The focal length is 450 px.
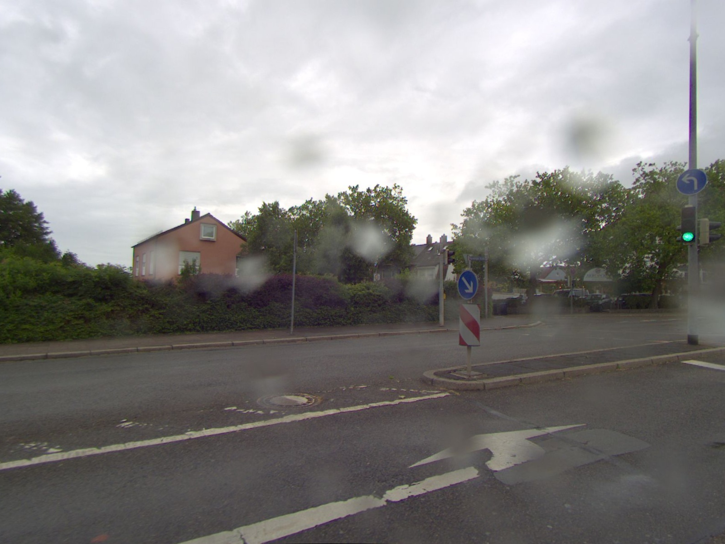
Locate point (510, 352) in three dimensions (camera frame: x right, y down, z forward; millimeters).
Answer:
(2080, 1092, 6419)

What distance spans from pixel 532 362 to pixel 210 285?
406 inches

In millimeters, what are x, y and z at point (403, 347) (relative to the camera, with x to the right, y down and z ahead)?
(600, 1093, 6749)

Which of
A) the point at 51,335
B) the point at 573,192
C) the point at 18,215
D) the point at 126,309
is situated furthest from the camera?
the point at 18,215

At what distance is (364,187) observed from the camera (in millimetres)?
54046

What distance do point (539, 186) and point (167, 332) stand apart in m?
35.5

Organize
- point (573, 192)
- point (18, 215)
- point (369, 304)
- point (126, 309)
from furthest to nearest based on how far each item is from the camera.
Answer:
point (18, 215), point (573, 192), point (369, 304), point (126, 309)

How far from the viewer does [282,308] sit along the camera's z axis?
1564 centimetres

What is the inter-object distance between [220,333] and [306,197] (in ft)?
181

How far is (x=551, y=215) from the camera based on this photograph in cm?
3681

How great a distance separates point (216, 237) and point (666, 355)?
3981 cm

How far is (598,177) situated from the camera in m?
39.5

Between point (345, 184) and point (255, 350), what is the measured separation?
44.6 metres

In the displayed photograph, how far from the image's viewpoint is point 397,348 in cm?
670

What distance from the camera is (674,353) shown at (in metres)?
9.29

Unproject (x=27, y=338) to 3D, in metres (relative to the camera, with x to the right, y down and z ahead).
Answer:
(-8.54, 1.62, 10.91)

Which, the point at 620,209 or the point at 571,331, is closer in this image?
the point at 571,331

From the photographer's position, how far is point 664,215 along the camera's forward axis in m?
33.4

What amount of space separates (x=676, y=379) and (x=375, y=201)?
48451mm

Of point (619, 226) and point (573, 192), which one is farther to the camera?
point (573, 192)

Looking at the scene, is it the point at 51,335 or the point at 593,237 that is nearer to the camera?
the point at 51,335

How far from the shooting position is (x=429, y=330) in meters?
6.75

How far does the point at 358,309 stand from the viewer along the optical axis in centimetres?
1748
